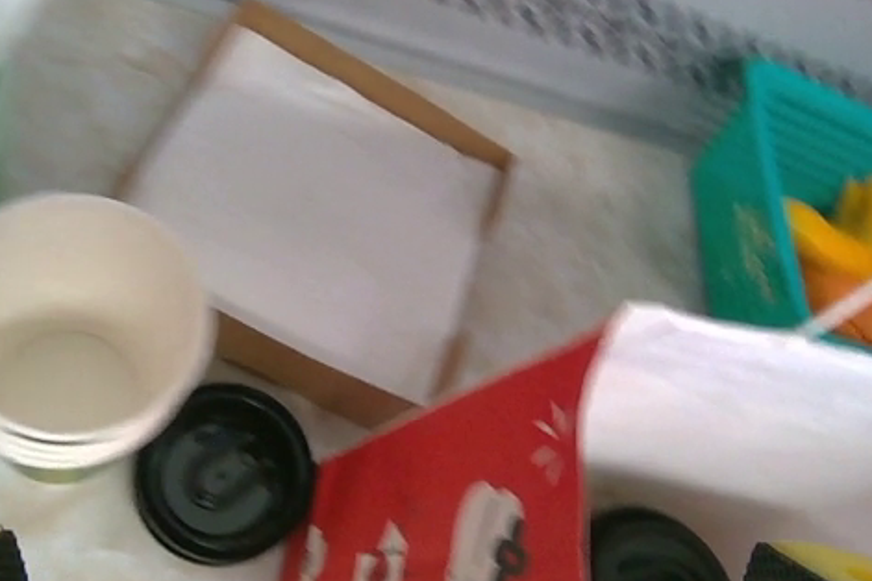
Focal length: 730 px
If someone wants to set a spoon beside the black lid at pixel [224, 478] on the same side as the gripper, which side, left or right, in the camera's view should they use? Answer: right
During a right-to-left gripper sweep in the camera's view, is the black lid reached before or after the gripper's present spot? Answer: after
